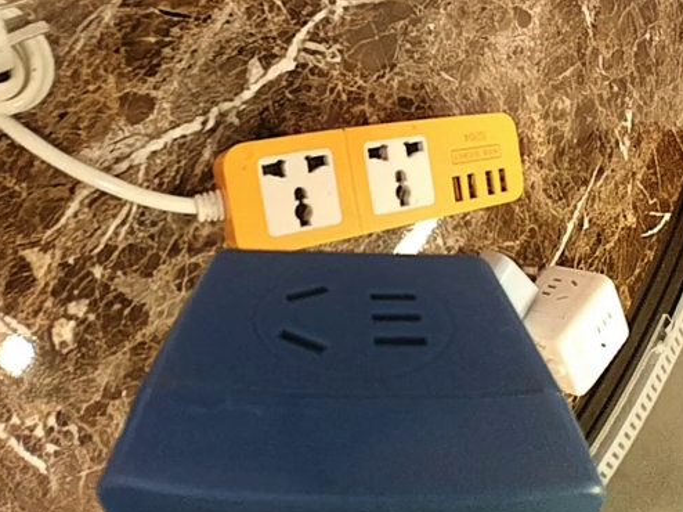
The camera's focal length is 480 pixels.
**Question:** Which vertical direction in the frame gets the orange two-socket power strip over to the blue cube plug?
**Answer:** down

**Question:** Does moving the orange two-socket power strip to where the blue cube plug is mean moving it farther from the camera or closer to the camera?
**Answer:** closer

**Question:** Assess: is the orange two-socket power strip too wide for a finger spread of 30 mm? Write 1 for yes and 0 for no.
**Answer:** 1

